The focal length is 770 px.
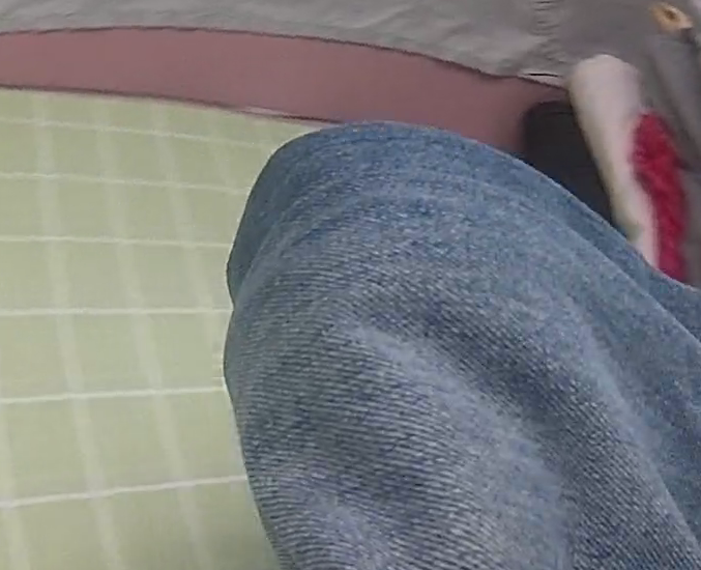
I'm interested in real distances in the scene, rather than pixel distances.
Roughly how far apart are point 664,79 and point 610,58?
0.100 meters

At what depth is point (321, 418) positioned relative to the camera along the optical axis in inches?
5.08

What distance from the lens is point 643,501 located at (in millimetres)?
131

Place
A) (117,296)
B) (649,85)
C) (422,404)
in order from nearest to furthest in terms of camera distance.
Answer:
(422,404), (117,296), (649,85)

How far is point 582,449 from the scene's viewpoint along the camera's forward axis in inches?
5.27

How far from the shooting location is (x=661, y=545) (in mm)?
129

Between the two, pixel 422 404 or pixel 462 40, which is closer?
pixel 422 404

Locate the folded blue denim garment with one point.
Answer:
[478,390]

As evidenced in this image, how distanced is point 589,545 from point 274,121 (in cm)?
44.0

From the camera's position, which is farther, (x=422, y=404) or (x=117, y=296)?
(x=117, y=296)

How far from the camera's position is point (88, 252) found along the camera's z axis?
0.370 metres

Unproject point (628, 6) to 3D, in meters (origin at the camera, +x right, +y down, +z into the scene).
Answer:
(0.215, -0.235, 0.577)

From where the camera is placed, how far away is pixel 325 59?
536 millimetres

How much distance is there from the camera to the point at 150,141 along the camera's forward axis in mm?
452

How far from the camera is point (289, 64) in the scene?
52.4 centimetres

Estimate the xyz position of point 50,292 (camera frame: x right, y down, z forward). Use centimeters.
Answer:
(-14.0, -0.1, 34.2)

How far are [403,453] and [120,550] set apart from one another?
7.62 inches

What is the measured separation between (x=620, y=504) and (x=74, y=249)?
307 mm
